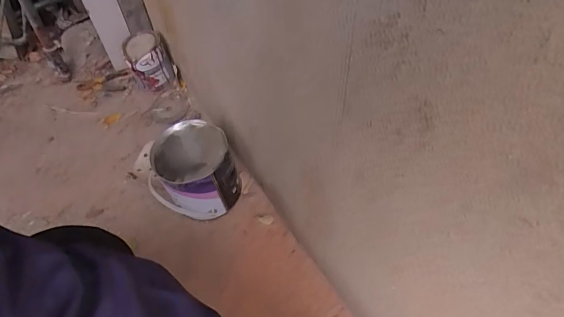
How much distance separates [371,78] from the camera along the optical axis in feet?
1.037

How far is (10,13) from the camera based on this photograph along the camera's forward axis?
1253mm

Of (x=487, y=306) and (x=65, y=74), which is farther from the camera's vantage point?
(x=65, y=74)

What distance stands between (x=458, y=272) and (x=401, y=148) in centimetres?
11.8

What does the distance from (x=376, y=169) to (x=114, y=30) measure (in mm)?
1008

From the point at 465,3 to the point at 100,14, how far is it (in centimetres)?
110.6

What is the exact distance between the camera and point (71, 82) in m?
1.115

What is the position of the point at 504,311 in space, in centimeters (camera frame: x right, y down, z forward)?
(17.5, 12.0, 30.1)

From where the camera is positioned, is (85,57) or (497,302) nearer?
(497,302)

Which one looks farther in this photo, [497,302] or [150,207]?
[150,207]

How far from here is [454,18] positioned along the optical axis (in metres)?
0.220

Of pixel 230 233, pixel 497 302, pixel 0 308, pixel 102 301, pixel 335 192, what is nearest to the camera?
pixel 0 308

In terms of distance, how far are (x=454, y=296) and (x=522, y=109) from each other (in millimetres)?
212

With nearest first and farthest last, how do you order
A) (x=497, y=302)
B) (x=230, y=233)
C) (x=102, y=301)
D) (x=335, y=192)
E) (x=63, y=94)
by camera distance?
(x=102, y=301)
(x=497, y=302)
(x=335, y=192)
(x=230, y=233)
(x=63, y=94)

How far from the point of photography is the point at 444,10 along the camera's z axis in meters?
0.224

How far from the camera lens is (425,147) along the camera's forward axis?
0.295 metres

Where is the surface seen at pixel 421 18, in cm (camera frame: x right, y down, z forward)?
(8.8, -8.8, 24.1)

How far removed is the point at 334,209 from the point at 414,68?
0.283 metres

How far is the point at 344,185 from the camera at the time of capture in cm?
45.0

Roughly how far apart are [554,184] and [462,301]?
17.4 cm

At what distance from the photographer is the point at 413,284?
16.22 inches

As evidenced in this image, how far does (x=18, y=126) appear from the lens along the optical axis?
104.3 centimetres

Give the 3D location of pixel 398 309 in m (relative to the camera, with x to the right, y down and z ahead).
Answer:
(0.146, 0.190, 0.481)
